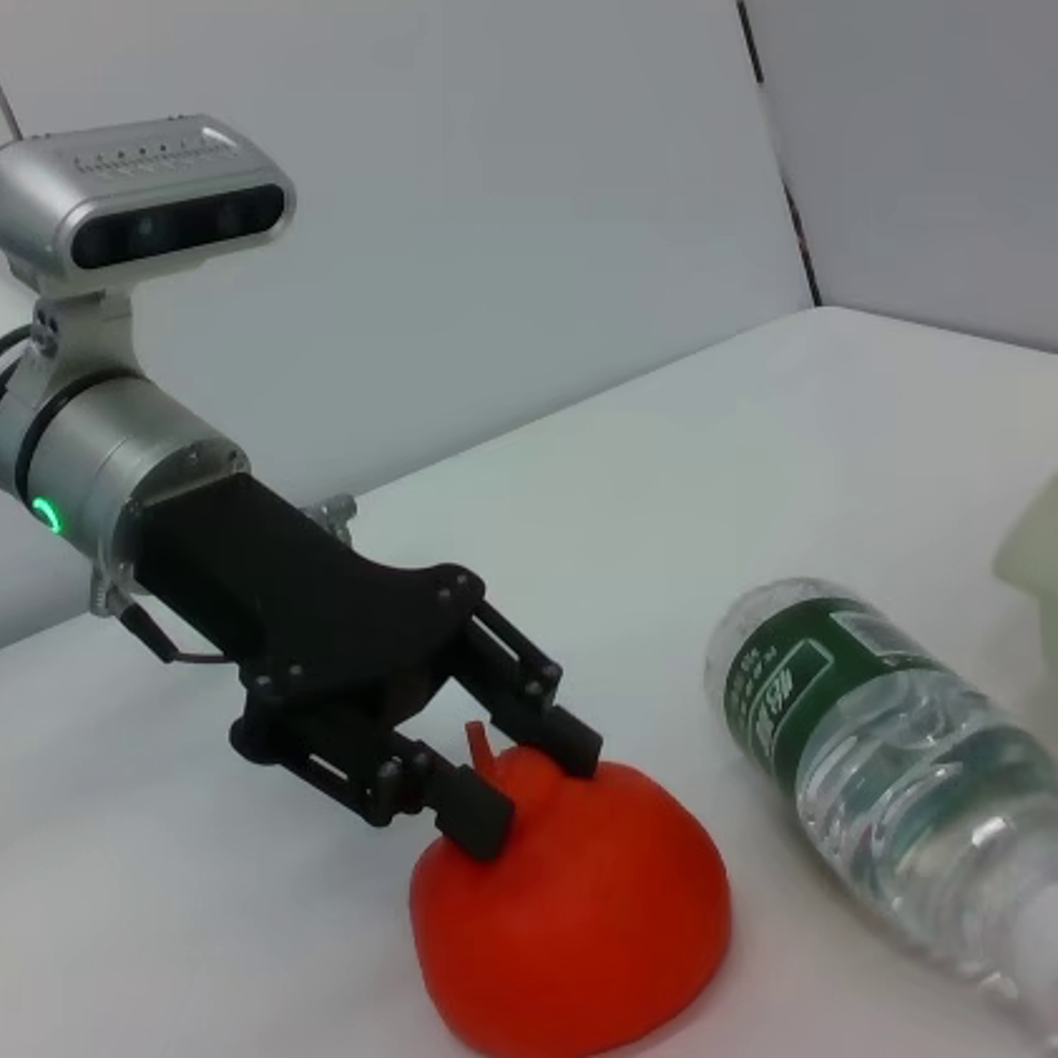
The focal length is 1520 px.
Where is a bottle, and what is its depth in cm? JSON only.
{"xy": [936, 807], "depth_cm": 36.4}
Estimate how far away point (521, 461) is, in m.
0.835
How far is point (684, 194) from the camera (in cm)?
88.8
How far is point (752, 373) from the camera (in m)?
0.849
